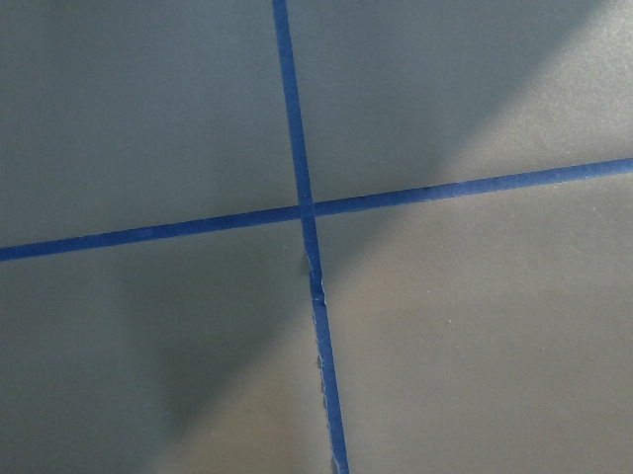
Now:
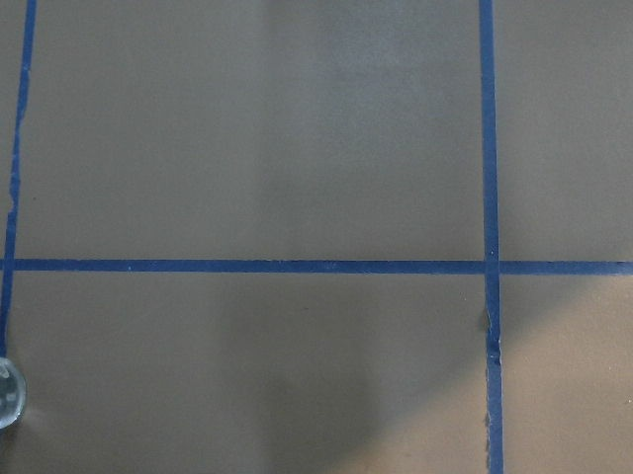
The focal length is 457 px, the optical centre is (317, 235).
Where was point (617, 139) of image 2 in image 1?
[413, 65]
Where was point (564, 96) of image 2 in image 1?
[357, 26]
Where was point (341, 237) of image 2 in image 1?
[152, 201]
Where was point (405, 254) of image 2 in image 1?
[219, 210]
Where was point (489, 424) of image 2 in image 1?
[321, 365]
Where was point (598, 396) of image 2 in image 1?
[421, 321]
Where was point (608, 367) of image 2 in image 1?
[427, 292]
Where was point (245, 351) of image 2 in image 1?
[70, 334]
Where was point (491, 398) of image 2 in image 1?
[320, 340]
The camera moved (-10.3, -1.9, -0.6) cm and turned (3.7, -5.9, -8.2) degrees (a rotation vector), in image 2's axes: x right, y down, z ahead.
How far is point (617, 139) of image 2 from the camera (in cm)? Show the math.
Match in image 1: (413, 65)
Lens distortion: small
With the camera's turn undone = (413, 65) rotated by (-3.7, 5.9, 8.2) degrees = (482, 112)
Disparity in x = 482 - 617 = -135 px
Pixels from centre = 482 - 317 = 165 px
Depth = (focal length · move right - pixels from centre · move ahead) / disparity = (457 · (-10.3) - 165 · (-0.6)) / (-135) = (-4707.1 - (-99)) / (-135) = -4608.1 / (-135) = 34.1 cm
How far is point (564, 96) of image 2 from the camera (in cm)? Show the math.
Match in image 1: (357, 26)
Lens distortion: small
With the camera's turn undone = (357, 26) rotated by (-3.7, 5.9, 8.2) degrees = (430, 68)
Disparity in x = 430 - 564 = -134 px
Pixels from centre = 430 - 317 = 113 px
Depth = (focal length · move right - pixels from centre · move ahead) / disparity = (457 · (-10.3) - 113 · (-0.6)) / (-134) = (-4707.1 - (-67.8)) / (-134) = -4639.3 / (-134) = 34.6 cm
